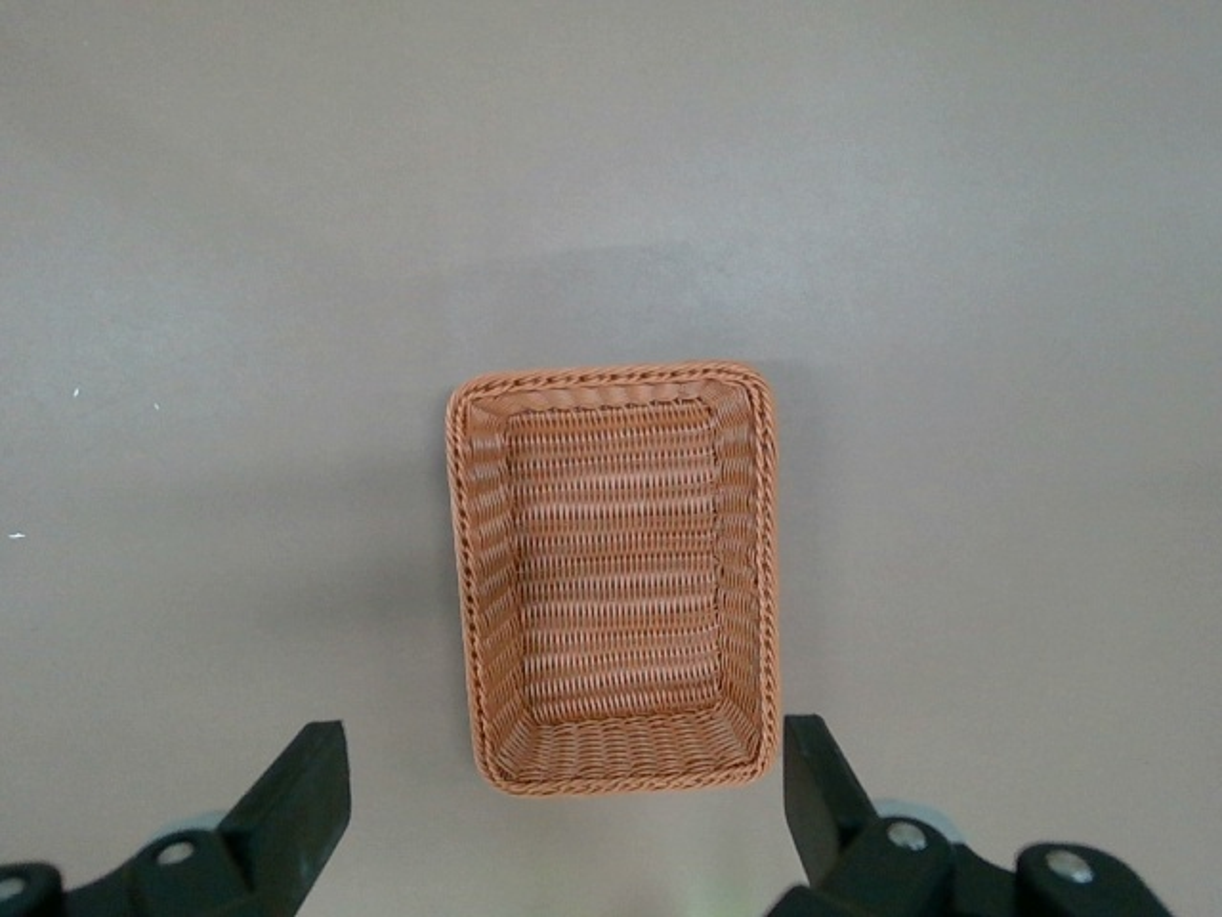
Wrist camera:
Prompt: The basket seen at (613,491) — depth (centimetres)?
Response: 62 centimetres or so.

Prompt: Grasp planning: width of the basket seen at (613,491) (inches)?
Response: About 10 inches.

